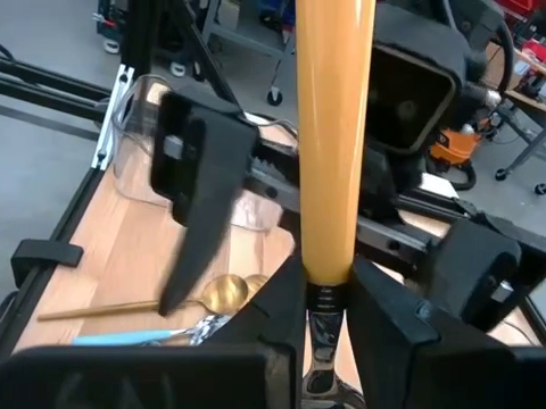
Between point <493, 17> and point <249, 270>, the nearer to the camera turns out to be point <493, 17>.
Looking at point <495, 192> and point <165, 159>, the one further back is point <495, 192>.
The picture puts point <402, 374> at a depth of 6.2cm.
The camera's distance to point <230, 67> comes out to 291.0cm.
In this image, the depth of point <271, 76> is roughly 305.1cm.
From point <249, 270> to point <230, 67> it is 271.5cm.
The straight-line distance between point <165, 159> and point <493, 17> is 17.1cm.
